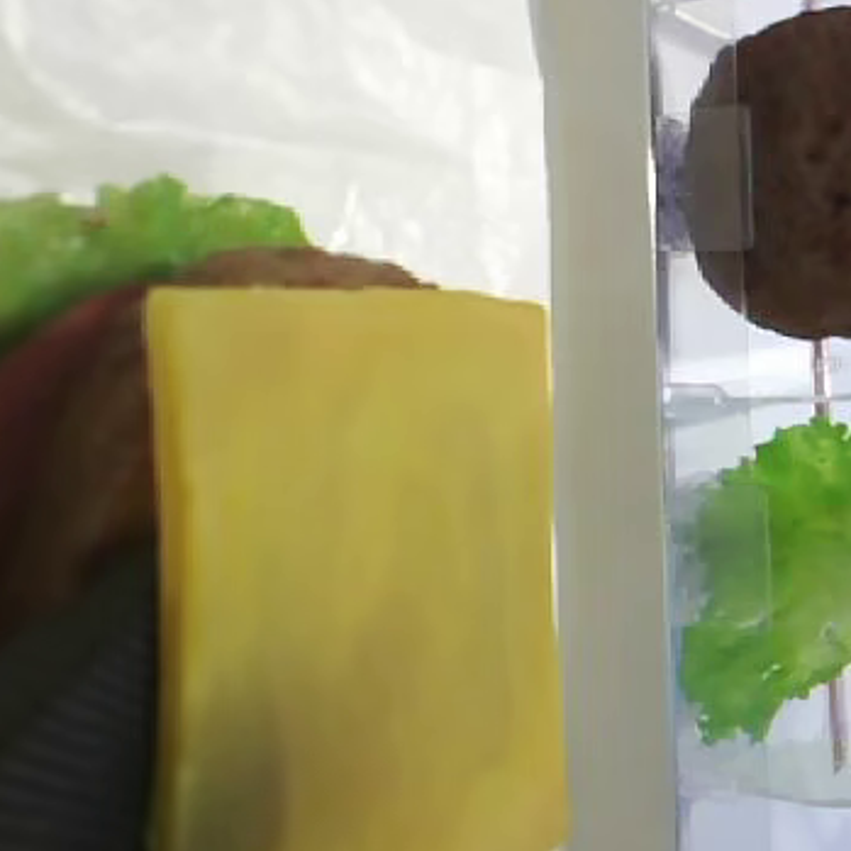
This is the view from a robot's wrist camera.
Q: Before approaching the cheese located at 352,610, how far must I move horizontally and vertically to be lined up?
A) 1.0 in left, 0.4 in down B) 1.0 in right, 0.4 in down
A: A)
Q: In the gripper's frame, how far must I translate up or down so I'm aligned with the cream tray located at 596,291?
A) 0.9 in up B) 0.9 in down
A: B)
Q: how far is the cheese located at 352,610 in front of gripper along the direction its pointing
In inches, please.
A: 0.5 in
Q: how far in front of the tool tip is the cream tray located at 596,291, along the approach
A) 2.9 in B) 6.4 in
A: B)
